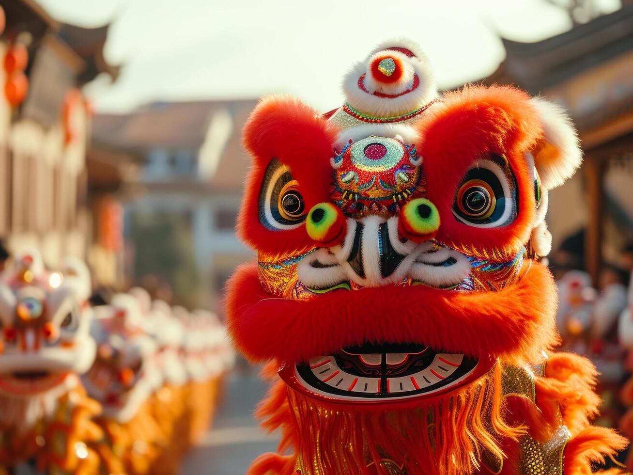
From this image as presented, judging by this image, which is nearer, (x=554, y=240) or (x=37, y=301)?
(x=37, y=301)

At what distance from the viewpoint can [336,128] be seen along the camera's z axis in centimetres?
317

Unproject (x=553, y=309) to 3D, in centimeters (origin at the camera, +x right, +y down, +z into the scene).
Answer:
(69, 21, 306)

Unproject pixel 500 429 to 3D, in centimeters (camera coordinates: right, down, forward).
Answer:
(54, 57, 309)

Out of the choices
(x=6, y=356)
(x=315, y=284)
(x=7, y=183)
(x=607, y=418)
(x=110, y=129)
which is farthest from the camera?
(x=110, y=129)

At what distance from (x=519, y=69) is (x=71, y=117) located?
280 inches

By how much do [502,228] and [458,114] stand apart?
35cm

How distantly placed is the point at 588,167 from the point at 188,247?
24986 millimetres

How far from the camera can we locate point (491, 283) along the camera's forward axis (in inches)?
120

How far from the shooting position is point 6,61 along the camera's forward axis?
12.8 meters

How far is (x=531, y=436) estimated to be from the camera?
3.18 metres

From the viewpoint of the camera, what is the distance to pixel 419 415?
3.04 meters

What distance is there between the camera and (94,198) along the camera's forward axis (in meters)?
22.3

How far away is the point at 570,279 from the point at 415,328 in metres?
5.61

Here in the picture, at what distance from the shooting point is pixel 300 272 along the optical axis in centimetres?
305

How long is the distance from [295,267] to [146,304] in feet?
26.2

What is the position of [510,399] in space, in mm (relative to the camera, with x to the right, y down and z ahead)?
(589, 493, 3194)

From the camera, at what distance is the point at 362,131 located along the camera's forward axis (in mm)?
3166

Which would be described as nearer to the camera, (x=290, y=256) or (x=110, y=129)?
(x=290, y=256)

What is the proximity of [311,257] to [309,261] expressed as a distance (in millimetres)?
14

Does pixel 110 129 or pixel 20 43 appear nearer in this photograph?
pixel 20 43

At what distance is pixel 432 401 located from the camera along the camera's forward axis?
2.97m

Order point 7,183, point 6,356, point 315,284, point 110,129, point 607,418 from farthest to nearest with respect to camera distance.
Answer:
point 110,129 → point 7,183 → point 607,418 → point 6,356 → point 315,284
